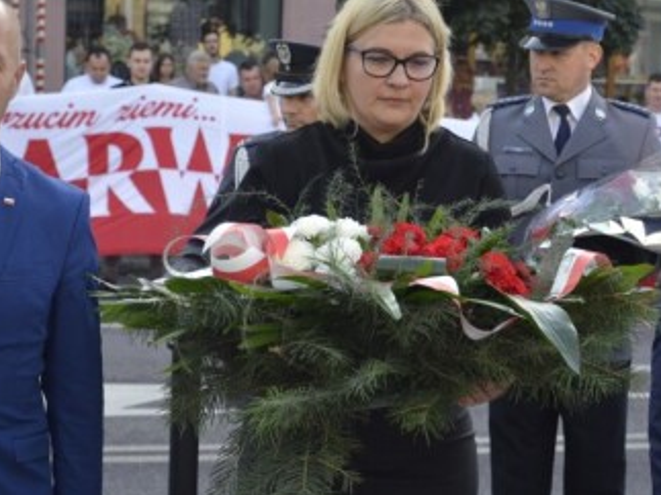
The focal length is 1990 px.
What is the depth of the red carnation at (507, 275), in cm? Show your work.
Edges: (484, 254), (525, 295)
Actual span: about 11.6 cm
Span in the image = sqrt((525 - 484)^2 + (295 - 254)^2) = 58 px
Depth = focal length * actual span / span in the image = 1990 * 11.6 / 58 = 398.0 cm
